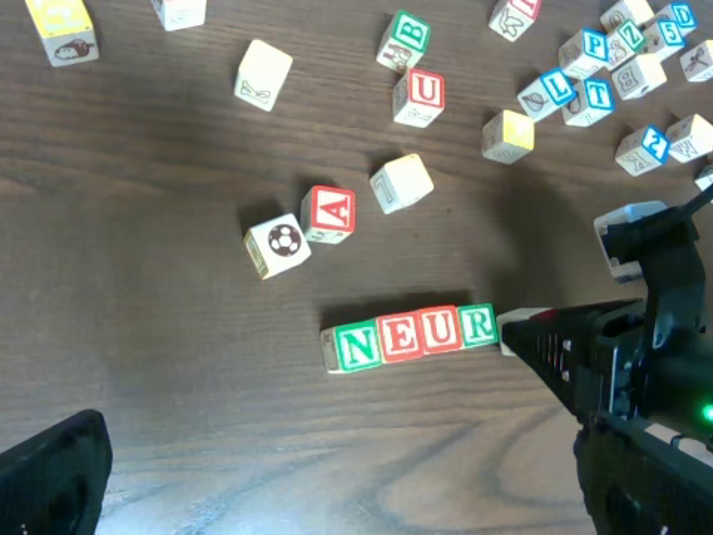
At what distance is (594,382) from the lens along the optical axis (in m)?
0.27

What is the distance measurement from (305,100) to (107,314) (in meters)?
0.21

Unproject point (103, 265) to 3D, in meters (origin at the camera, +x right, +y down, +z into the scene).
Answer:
(-0.155, -0.001, 0.289)

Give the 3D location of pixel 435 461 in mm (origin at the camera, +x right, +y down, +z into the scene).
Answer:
(55, 136, 339)

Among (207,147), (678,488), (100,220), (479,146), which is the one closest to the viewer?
(678,488)

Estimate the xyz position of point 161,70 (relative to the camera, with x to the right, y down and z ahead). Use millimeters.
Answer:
(-136, -136, 328)

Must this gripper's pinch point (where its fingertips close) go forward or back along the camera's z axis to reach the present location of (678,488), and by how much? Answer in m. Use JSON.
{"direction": "back", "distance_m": 0.026}

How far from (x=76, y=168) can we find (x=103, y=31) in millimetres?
101

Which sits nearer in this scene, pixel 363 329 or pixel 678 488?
pixel 678 488

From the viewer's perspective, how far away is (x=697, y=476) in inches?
2.78

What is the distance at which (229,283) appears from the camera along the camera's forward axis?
1.030 ft

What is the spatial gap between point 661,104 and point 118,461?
1.944 feet

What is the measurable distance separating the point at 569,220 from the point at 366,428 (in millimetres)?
260

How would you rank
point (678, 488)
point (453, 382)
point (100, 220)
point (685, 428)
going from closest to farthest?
point (678, 488)
point (685, 428)
point (100, 220)
point (453, 382)

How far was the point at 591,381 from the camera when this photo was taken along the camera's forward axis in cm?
27.5

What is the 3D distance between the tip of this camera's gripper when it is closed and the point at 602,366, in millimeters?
218

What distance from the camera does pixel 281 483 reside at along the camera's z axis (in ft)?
0.98

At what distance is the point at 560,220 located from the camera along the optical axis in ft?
1.41

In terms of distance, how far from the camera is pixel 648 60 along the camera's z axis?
1.557 feet

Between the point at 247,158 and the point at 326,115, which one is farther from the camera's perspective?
the point at 326,115

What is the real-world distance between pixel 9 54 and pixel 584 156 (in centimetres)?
46.3

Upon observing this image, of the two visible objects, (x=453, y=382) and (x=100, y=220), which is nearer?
(x=100, y=220)

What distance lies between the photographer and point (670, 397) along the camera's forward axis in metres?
0.26

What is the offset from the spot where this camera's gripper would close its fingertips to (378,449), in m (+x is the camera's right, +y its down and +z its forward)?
(0.019, 0.089, 0.231)

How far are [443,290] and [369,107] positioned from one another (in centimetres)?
15.5

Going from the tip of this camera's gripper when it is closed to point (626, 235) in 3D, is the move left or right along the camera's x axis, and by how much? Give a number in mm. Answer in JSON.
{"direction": "right", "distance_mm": 151}

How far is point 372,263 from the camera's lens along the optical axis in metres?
0.35
